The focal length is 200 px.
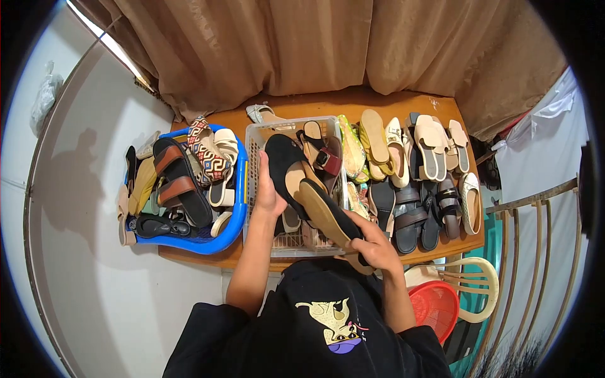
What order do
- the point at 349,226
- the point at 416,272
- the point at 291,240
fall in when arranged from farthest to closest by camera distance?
the point at 416,272, the point at 291,240, the point at 349,226

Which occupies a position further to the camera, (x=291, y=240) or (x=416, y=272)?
(x=416, y=272)

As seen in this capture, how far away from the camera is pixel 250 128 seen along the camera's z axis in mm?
639

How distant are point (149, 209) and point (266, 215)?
45.1cm

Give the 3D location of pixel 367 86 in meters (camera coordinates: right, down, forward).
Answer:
(0.322, -0.476, 0.760)

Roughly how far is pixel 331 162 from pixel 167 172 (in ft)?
1.564

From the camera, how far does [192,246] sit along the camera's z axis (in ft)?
1.679

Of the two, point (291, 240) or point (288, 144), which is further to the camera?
point (291, 240)

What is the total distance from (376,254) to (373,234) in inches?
1.57

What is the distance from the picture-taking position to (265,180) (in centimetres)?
36.9

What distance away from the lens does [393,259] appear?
0.307 meters

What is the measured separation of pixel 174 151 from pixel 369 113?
64.7 centimetres

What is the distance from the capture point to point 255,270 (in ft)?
1.259

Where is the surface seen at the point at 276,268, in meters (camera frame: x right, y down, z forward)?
(-0.077, 0.287, 0.669)

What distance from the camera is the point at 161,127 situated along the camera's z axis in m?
0.774

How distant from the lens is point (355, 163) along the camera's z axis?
0.592 metres

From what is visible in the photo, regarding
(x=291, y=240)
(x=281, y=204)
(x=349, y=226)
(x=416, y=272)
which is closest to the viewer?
(x=349, y=226)

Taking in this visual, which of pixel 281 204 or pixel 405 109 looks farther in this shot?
pixel 405 109

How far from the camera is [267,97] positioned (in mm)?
815

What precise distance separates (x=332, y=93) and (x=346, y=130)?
0.942 feet

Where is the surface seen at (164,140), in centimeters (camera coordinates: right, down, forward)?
(-37.1, -13.7, 43.8)

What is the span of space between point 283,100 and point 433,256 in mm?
919

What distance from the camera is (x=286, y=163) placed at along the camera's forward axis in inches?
14.87
